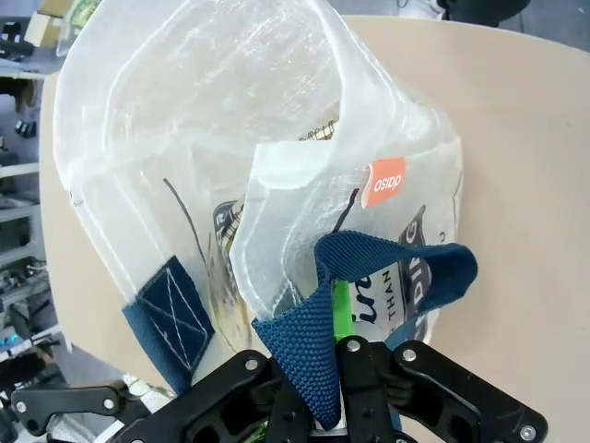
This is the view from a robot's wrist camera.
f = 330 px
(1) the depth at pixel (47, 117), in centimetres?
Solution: 51.1 centimetres.
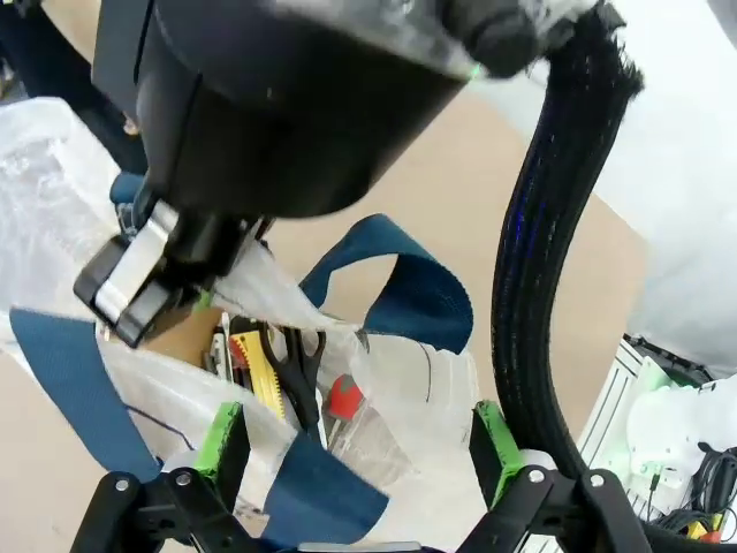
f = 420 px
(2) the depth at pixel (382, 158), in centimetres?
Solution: 8.1 centimetres.
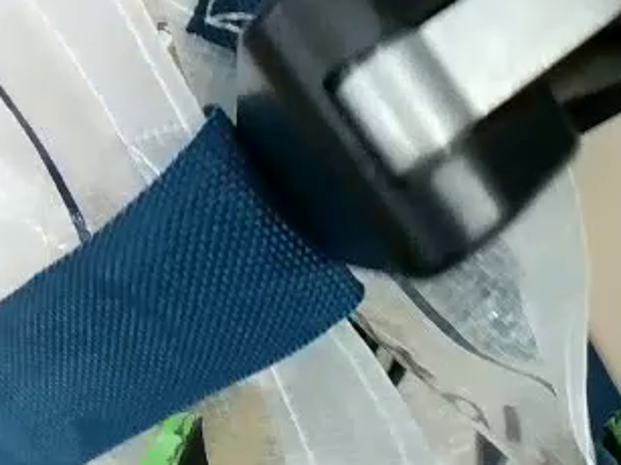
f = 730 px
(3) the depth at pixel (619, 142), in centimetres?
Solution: 46.9 centimetres.
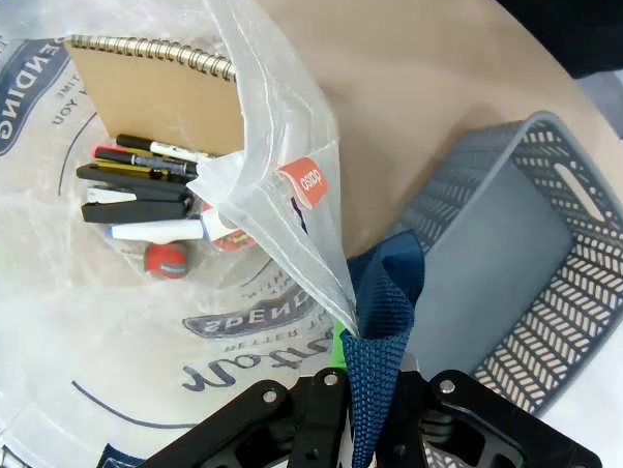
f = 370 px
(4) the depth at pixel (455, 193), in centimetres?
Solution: 27.7 centimetres.
